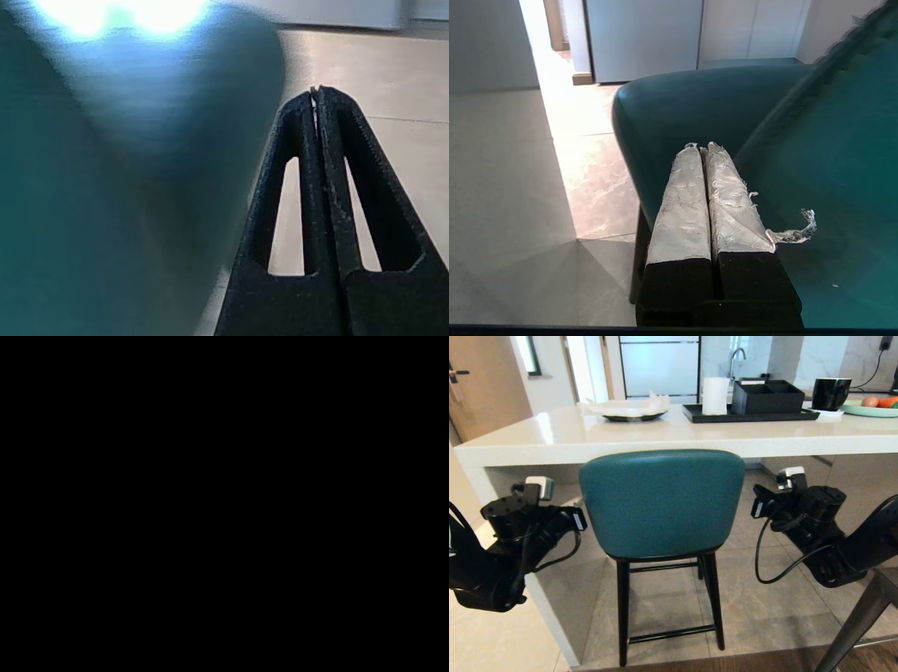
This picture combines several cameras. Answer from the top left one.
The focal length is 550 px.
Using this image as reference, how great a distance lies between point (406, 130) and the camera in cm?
137.5

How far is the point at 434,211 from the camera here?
3.712 ft

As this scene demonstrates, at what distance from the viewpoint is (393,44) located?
1.77 m

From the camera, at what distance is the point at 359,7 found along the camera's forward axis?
1757mm
